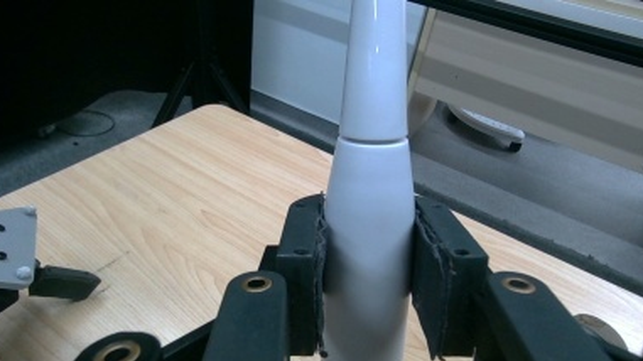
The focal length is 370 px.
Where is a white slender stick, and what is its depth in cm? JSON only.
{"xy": [370, 193], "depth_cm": 8.4}
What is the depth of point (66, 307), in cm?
28.6
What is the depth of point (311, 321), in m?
0.076
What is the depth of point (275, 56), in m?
1.447
